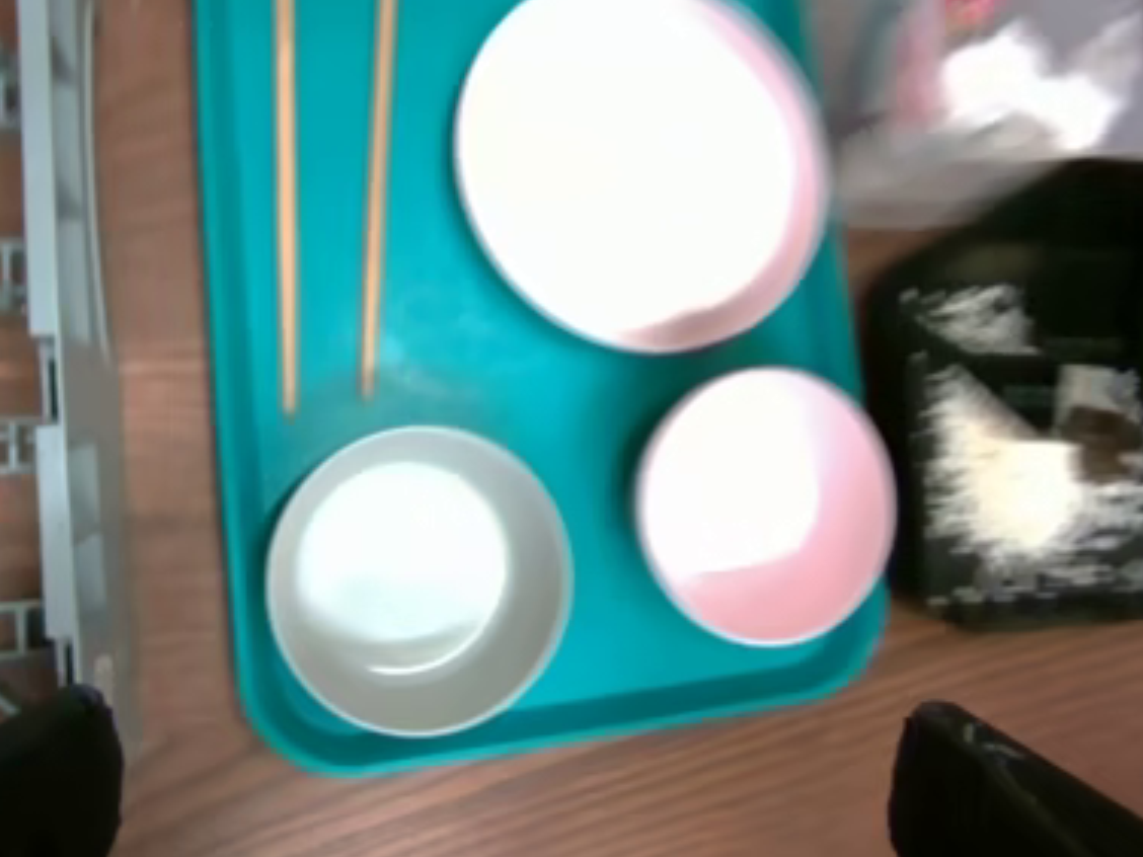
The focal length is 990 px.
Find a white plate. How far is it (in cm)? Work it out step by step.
Position in the image: (639, 147)
Opposite edges: (502, 20), (781, 299)
Apparent size = √((781 - 502)² + (299 - 20)²) = 395 px
Real size ≈ 18.7 cm
Depth = focal length × real size / apparent size = 990 × 18.7 / 395 = 46.9 cm
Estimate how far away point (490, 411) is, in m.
0.451
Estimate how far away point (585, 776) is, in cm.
44.5
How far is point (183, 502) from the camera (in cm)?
41.4
